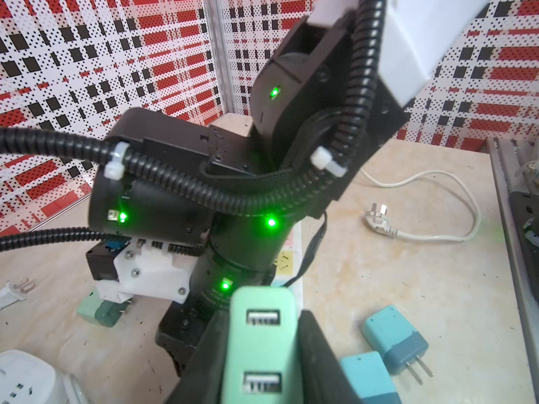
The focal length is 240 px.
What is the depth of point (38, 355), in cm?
27.7
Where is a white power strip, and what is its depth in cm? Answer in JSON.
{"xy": [16, 378], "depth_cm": 23.2}
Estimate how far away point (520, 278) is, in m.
0.29
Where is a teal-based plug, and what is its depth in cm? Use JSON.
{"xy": [393, 337], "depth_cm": 23.3}
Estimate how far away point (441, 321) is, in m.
0.26
